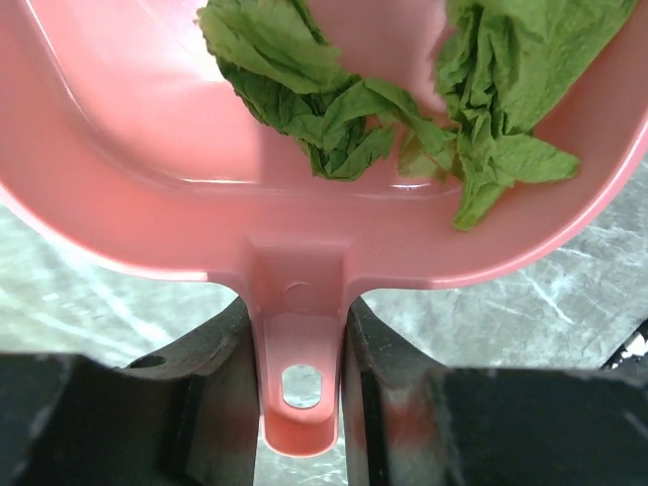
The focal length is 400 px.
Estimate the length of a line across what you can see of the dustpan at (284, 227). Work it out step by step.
Physical size ≈ 12.6 cm
Opposite edges: (34, 227), (582, 227)
Apparent size = 582 − 34 = 548 px
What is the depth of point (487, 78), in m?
0.097
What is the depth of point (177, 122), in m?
0.115
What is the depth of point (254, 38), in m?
0.093
